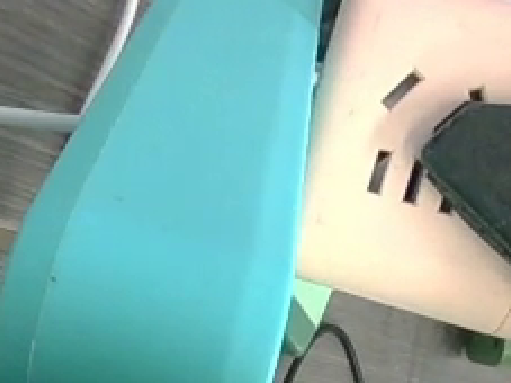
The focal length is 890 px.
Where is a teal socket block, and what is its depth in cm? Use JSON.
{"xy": [138, 325], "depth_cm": 9.3}
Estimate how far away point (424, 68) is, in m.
0.15
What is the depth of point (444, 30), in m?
0.15
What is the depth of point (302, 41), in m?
0.14
